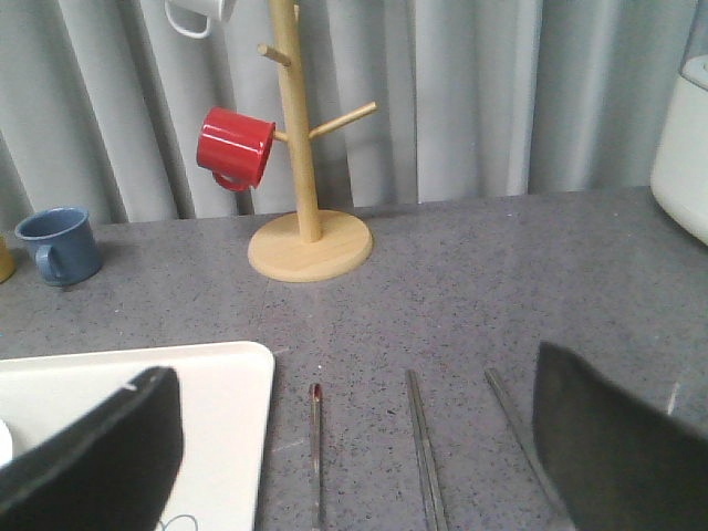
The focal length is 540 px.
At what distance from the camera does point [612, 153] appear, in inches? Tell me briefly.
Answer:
The distance from the camera to point [612, 153] is 28.7 in.
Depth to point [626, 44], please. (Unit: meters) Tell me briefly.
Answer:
The camera sees point [626, 44] at a depth of 0.652 m.
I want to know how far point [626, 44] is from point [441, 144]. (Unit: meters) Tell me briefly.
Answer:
Point [441, 144] lies at a distance from point [626, 44] of about 0.241 m.
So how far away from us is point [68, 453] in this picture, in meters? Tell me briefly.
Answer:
The distance from the camera to point [68, 453] is 0.080 m.
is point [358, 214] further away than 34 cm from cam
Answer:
Yes.
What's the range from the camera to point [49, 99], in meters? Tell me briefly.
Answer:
Seen from the camera, point [49, 99] lies at a depth of 0.669 m.
